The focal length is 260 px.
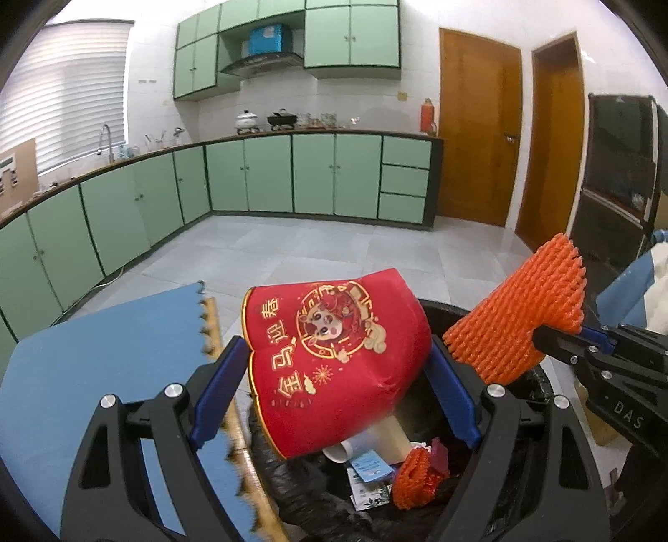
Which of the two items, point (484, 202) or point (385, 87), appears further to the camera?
point (484, 202)

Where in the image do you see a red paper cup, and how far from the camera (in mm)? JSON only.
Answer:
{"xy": [334, 359], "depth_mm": 95}

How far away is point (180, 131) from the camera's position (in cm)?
215.5

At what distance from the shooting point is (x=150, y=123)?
5.698 feet

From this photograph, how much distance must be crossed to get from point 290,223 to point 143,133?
1.845 metres

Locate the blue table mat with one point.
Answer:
(84,367)

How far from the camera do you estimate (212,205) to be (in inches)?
93.44

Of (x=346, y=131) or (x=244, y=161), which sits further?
(x=244, y=161)

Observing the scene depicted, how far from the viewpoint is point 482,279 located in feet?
4.642

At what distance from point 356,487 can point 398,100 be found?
266.4 centimetres

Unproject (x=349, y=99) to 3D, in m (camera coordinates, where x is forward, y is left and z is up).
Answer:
(2.080, -0.122, 1.697)

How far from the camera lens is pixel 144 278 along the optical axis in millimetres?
1363

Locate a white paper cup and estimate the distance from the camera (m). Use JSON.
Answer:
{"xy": [351, 446], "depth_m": 0.325}

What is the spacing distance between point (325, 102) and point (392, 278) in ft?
8.691

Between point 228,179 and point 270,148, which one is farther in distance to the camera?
point 228,179

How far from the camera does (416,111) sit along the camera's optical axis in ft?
6.604

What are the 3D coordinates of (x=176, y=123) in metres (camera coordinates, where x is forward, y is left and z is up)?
(2.093, 1.792, 1.677)

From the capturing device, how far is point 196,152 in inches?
77.77

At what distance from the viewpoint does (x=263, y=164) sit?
2.048 meters

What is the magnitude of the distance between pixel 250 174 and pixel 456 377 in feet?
7.842
